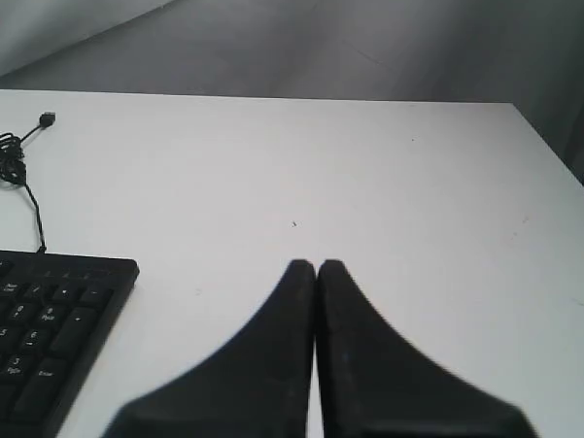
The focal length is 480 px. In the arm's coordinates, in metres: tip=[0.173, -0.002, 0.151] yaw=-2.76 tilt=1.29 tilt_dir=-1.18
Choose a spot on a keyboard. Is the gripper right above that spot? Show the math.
Keyboard: at (50, 335)
Where the gripper would land: below the picture
Gap right in the picture ≈ -0.157 m
Gap up in the picture ≈ 0.108 m
Picture right, in the arm's axes = (cos(yaw), sin(yaw)) = (cos(-2.76), sin(-2.76)) = (-0.928, -0.372)
Picture up, in the arm's axes = (-sin(yaw), cos(yaw)) = (0.372, -0.928)
Move = gap right × picture right + gap up × picture up = -0.157 × (-0.928, -0.372) + 0.108 × (0.372, -0.928) = (0.186, -0.042) m
New position = tip + move = (0.173, -0.002) + (0.186, -0.042) = (0.359, -0.044) m
Length of the move = √(0.186² + (-0.042)²) = 0.191 m
Lined up (within 0.02 m)? 0.191 ≥ 0.02, so no
